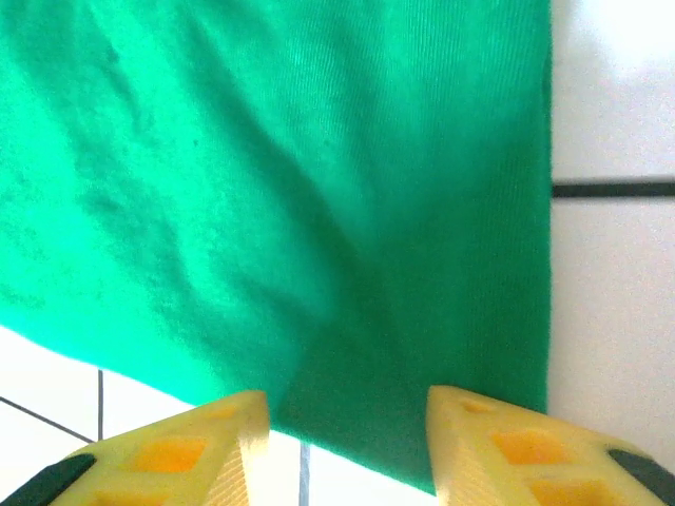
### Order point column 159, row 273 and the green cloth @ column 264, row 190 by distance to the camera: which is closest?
That would be the green cloth @ column 264, row 190.

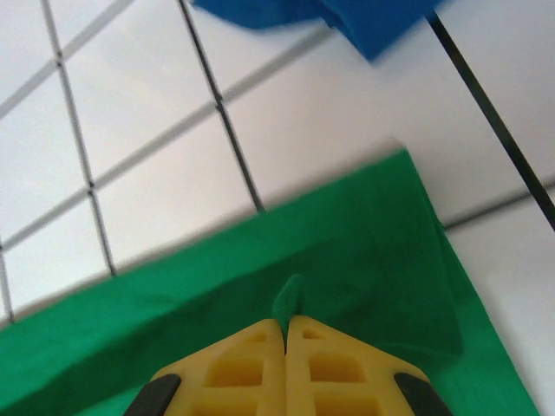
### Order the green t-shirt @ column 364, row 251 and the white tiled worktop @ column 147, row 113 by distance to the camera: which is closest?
That would be the green t-shirt.

